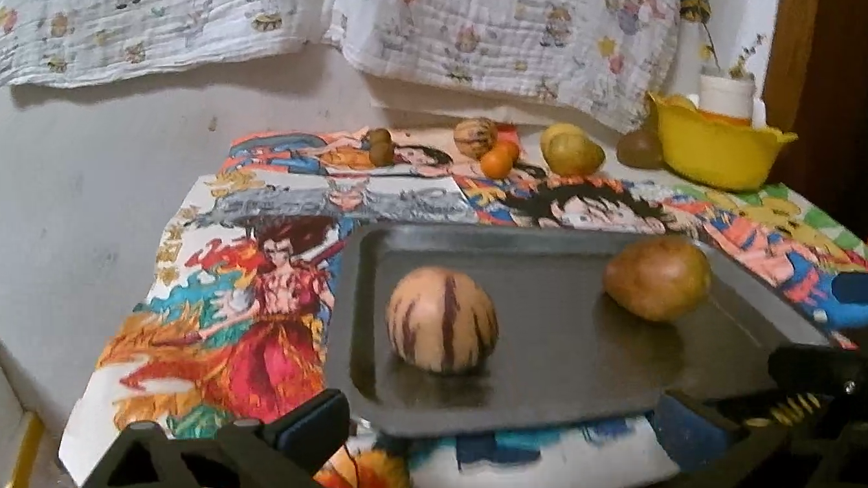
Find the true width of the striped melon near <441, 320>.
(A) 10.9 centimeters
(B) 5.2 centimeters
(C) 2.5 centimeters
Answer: B
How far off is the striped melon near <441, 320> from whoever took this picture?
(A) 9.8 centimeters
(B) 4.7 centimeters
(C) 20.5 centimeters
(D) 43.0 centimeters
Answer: C
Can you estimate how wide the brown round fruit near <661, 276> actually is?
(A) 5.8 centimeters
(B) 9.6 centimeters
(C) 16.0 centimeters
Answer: A
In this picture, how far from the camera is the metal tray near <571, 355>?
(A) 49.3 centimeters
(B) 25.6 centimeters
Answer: B
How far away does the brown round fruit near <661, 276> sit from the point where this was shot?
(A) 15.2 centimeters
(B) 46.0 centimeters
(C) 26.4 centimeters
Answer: C
